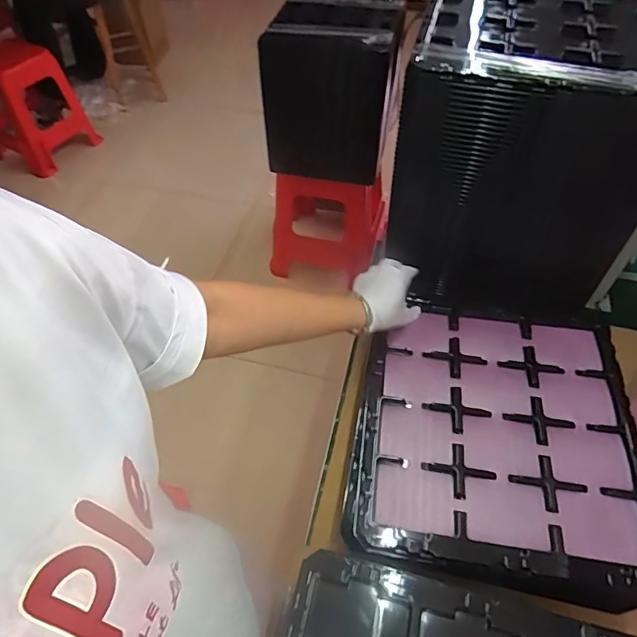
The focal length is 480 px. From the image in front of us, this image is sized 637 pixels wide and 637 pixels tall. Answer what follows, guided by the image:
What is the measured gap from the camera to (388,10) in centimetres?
126.0

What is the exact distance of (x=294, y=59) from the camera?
4.150 ft

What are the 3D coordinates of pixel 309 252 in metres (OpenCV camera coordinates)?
(-0.035, -0.240, 1.746)

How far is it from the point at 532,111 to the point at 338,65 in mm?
812

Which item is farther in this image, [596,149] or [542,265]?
[542,265]

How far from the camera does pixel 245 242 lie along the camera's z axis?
2.38m

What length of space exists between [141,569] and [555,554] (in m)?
0.47

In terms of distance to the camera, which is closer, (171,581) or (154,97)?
(171,581)

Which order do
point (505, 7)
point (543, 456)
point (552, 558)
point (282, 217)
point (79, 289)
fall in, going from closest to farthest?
point (79, 289) < point (552, 558) < point (543, 456) < point (505, 7) < point (282, 217)

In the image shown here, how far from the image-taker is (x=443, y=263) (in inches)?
37.21

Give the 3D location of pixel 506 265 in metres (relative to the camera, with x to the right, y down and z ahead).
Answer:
(0.336, -0.096, 0.866)

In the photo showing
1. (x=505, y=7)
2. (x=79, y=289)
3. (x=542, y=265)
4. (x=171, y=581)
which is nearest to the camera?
(x=79, y=289)

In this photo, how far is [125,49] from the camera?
2.30 meters

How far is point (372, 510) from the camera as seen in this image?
0.57m

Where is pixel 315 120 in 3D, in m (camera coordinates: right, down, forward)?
(-0.010, -0.582, 1.395)

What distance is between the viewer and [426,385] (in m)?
0.67

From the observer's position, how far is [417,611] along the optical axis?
488 millimetres

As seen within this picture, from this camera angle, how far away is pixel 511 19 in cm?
65.9

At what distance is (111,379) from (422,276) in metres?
0.78

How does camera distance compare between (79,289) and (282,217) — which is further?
(282,217)

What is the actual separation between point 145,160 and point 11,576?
2.45m

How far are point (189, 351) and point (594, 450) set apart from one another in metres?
0.51

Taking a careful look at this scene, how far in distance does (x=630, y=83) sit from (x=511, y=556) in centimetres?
54.3
